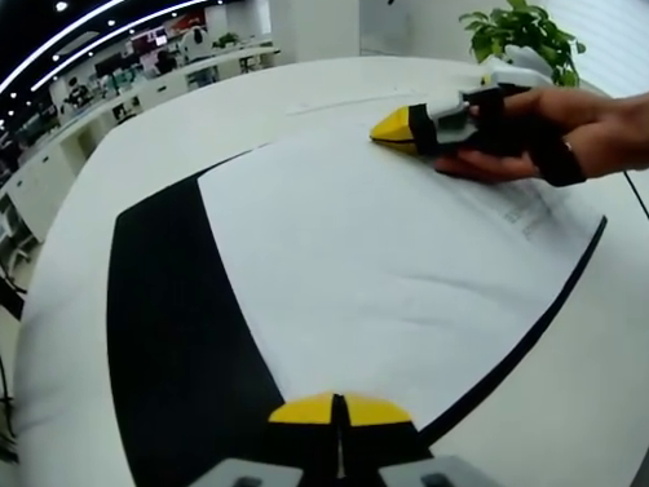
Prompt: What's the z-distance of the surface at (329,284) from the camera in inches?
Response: 6.3 in

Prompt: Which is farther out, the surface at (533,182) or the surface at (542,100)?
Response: the surface at (533,182)

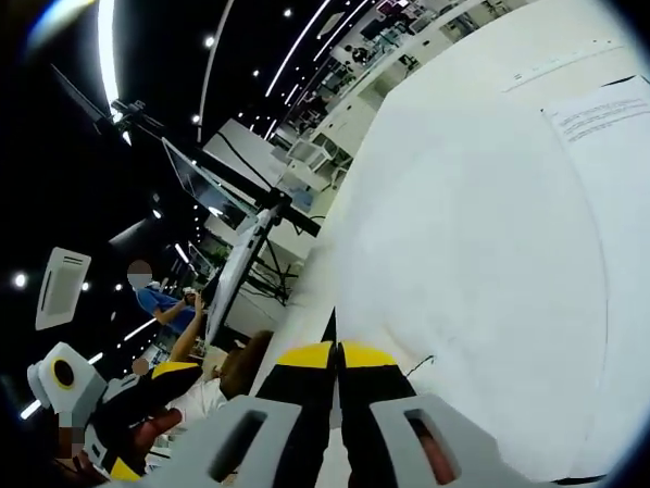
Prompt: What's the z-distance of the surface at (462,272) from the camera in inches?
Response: 6.2 in

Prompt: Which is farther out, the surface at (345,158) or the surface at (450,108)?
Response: the surface at (345,158)

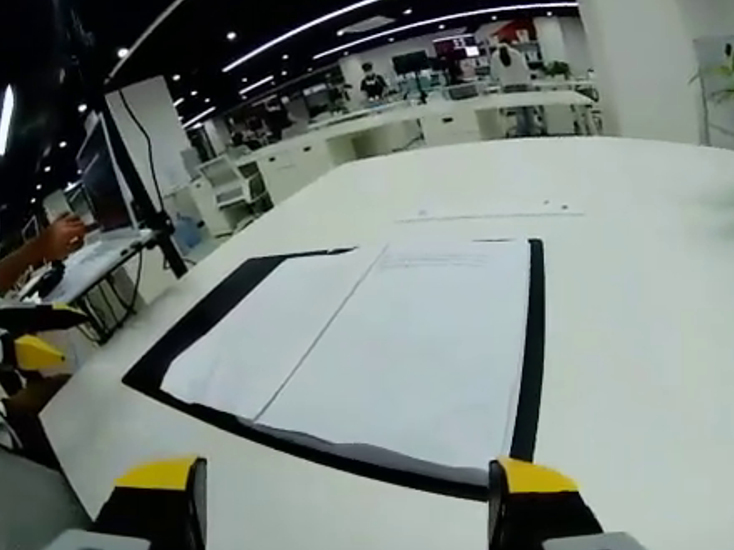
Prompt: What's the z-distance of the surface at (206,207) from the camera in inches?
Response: 133.8 in

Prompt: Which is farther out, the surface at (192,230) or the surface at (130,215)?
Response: the surface at (192,230)

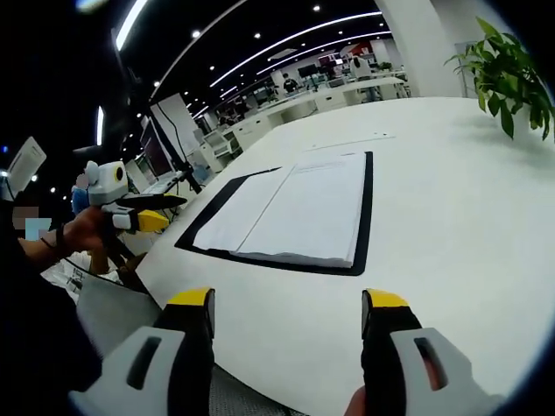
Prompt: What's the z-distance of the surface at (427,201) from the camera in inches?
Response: 8.2 in

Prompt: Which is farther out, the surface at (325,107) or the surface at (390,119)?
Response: the surface at (325,107)

